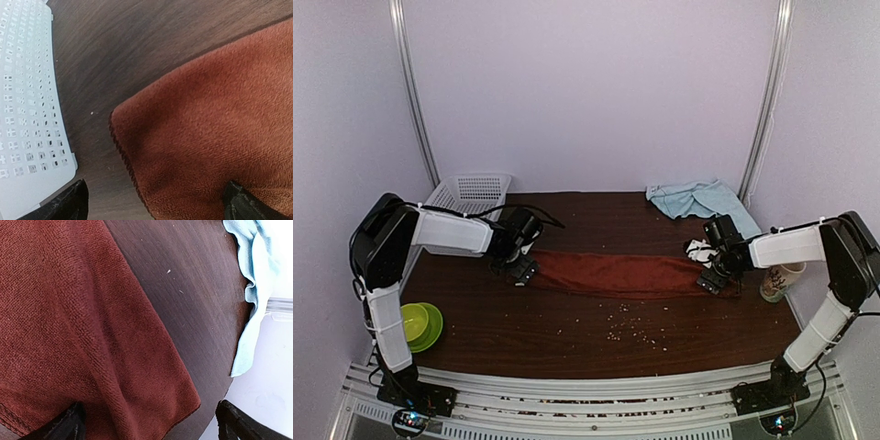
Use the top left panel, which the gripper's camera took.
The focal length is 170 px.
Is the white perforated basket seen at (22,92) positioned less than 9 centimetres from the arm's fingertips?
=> no
